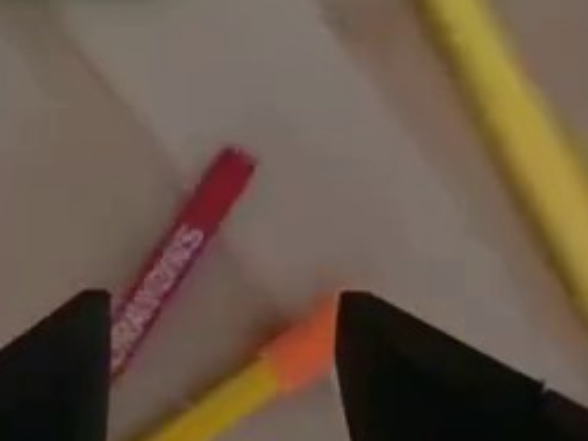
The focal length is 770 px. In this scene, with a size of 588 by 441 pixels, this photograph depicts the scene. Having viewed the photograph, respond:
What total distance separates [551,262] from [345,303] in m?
0.091

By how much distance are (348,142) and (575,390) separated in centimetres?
7.7

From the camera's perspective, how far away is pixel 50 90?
146mm

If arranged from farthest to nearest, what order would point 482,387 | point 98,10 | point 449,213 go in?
point 449,213 > point 98,10 > point 482,387

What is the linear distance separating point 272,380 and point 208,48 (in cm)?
6.9

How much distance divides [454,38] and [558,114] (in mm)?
32

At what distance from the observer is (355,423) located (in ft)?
0.333

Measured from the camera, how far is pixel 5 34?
0.468 feet

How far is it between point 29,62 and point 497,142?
0.101 m

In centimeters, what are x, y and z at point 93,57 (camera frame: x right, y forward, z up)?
(-4.0, 14.8, 3.3)

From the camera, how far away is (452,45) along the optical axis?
170 millimetres

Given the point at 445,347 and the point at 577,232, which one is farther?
the point at 577,232

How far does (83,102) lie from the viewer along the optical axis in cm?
14.8

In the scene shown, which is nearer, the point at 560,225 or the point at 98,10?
the point at 98,10

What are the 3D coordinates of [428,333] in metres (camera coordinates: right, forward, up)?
(0.015, 0.093, -0.013)

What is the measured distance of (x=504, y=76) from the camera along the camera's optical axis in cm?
16.8

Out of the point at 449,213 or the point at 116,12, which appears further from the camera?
the point at 449,213

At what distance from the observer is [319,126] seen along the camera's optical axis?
164mm

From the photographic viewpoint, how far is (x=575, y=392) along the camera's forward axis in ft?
0.606

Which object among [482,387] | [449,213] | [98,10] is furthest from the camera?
[449,213]

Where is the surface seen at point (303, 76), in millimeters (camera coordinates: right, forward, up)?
(1, 163, 30)

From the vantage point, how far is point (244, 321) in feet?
0.524

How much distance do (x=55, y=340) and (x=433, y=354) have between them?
4.1cm
